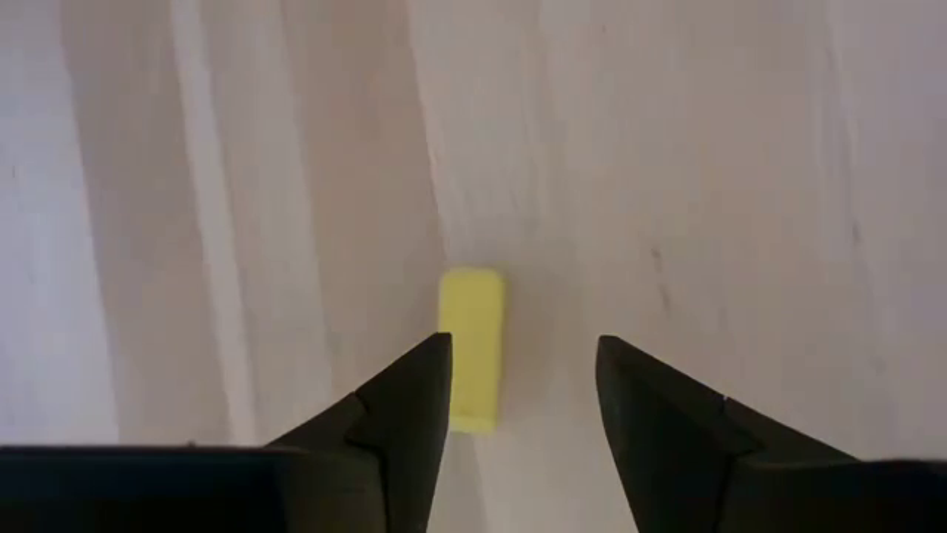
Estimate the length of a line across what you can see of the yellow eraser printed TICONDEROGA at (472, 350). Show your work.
Actual size: about 5.7 cm
Opposite edges: (472, 268), (472, 431)
Size in pixels = 431 - 268 = 163 px
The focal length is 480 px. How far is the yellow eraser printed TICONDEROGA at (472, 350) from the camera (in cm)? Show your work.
Depth = focal length * actual size / size in pixels = 480 * 5.7 / 163 = 16.8 cm
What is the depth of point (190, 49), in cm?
18.9
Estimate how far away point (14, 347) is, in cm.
19.7
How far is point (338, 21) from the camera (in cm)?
18.1
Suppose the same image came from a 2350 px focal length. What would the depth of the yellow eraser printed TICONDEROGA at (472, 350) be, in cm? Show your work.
Depth = focal length * actual size / size in pixels = 2350 * 5.7 / 163 = 82.2 cm
